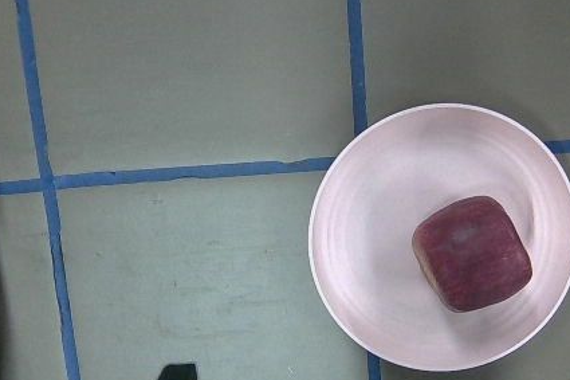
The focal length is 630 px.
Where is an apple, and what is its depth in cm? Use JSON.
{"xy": [471, 251], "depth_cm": 40.1}
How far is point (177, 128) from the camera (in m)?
0.465
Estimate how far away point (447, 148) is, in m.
0.462
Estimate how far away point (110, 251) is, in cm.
48.0
